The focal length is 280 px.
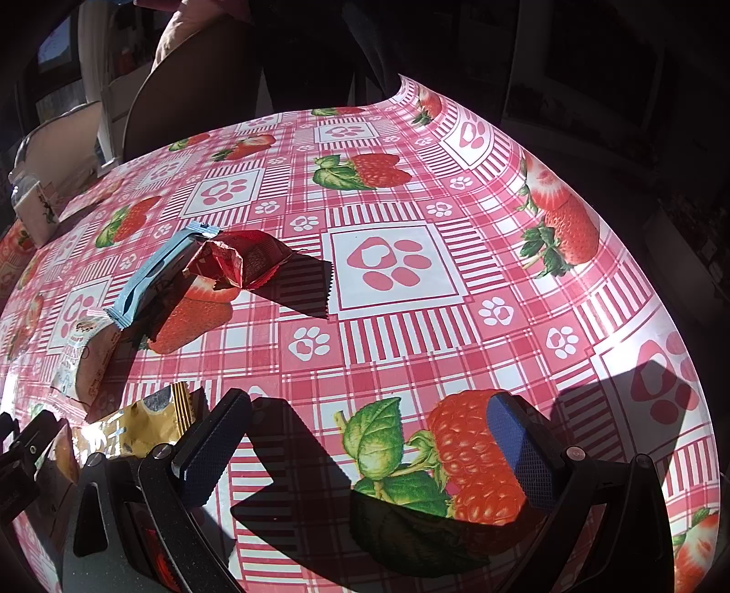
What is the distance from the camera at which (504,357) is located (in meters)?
0.122

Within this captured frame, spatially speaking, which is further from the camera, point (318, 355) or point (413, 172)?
point (413, 172)

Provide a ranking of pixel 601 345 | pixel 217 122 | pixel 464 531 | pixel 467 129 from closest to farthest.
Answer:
pixel 464 531 < pixel 601 345 < pixel 467 129 < pixel 217 122

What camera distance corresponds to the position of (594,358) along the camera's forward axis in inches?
4.26

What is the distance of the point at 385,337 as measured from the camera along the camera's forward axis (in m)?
0.131

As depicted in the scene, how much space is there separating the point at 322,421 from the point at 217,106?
0.674m

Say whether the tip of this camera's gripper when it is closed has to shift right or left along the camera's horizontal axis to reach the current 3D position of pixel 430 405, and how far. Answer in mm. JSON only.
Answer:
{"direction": "right", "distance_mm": 25}

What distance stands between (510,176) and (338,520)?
0.762 feet

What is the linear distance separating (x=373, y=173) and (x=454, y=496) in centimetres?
23.8

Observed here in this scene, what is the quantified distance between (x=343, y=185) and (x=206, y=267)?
0.423ft

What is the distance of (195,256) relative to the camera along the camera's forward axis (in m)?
0.130

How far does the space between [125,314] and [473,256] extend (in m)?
0.215

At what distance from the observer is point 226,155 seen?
272 millimetres

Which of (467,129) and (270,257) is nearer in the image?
(270,257)

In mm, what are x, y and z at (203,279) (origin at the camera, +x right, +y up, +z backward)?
(-101, 19, -153)

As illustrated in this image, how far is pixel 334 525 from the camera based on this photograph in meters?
0.081

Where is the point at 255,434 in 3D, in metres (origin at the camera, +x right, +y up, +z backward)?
(-0.047, -0.052, -0.103)

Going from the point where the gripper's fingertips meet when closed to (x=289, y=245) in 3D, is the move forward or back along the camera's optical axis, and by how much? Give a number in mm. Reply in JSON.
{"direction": "forward", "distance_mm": 40}

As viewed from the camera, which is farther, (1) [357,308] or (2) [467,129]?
(2) [467,129]

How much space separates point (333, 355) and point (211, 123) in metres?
0.635

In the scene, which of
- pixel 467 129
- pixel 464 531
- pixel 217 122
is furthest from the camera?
pixel 217 122

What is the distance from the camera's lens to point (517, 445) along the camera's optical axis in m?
0.077

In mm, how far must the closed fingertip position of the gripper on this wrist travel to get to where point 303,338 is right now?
39

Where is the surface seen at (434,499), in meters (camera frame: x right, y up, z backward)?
(0.026, -0.072, -0.087)

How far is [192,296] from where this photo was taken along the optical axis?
0.478ft

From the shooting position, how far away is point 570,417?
0.099 metres

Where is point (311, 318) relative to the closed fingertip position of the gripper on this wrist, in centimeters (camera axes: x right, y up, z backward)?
(-2.9, 3.2, -0.8)
